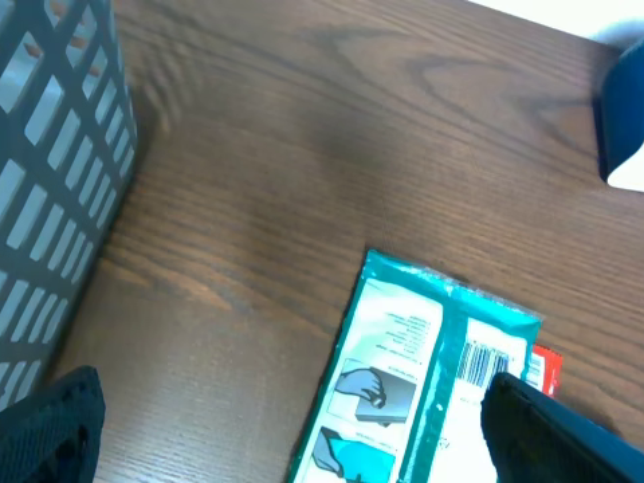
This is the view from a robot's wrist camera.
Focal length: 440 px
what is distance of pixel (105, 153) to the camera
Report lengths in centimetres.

23.1 cm.

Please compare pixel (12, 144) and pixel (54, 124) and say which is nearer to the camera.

Pixel (12, 144).

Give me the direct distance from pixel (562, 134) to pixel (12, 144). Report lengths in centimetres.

42.0 cm.

